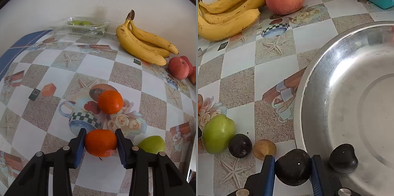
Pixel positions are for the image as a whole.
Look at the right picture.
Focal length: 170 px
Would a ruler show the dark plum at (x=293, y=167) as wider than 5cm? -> nope
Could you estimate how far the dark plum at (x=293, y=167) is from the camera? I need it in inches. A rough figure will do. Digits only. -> 4
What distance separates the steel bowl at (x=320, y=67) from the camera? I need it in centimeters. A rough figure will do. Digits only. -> 19
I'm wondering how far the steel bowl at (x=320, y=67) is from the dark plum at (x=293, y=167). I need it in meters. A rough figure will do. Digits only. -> 0.12
